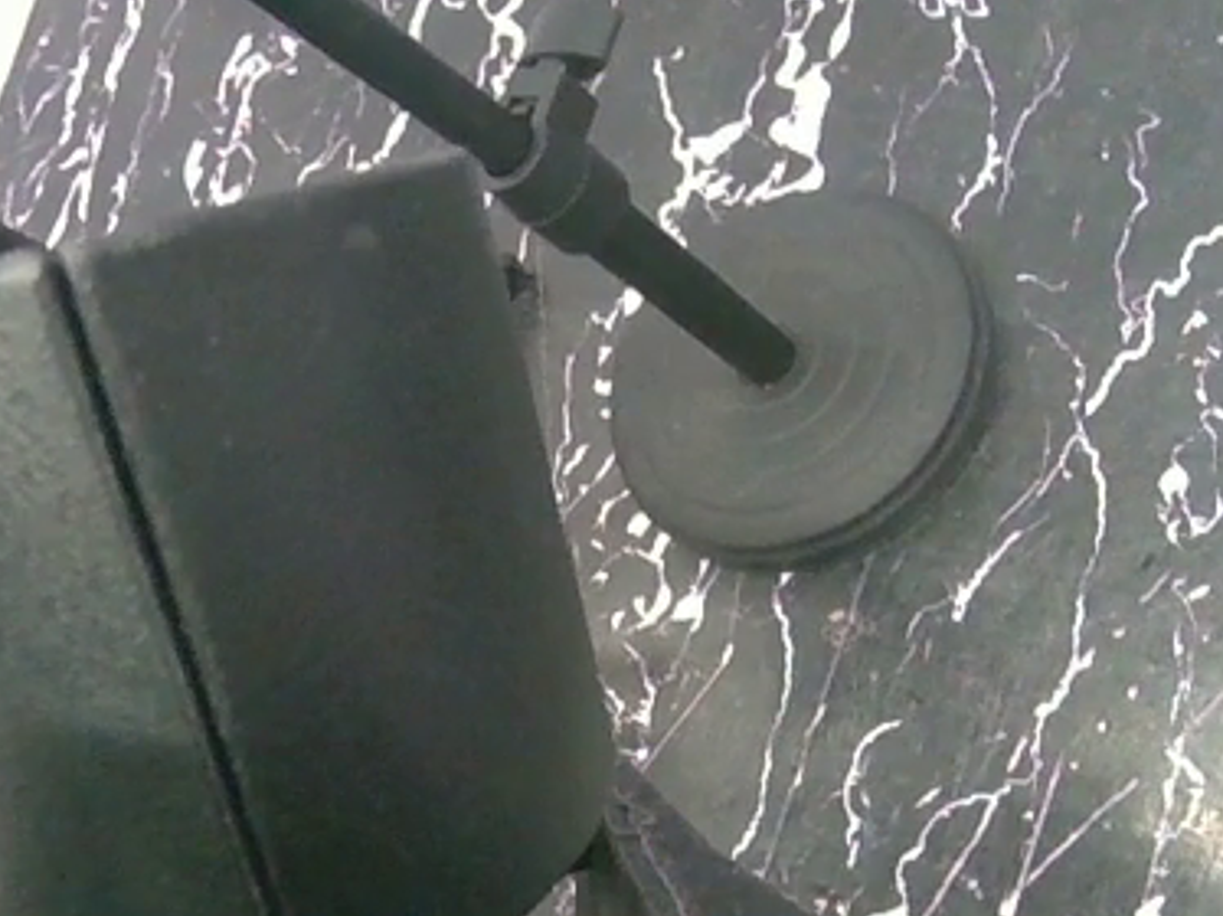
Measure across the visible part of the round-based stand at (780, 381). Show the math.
Physical size ~ 11.2 cm
Edges: (613, 381), (985, 381)
Size in pixels = 985 - 613 = 372 px
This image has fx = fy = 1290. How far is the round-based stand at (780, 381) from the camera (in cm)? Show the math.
Depth = focal length * physical size / size in pixels = 1290 * 11.2 / 372 = 38.8 cm
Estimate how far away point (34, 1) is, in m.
0.753
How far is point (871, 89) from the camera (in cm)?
39.0
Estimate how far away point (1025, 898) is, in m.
0.309
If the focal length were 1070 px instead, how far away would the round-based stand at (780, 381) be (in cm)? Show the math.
Depth = focal length * physical size / size in pixels = 1070 * 11.2 / 372 = 32.2 cm
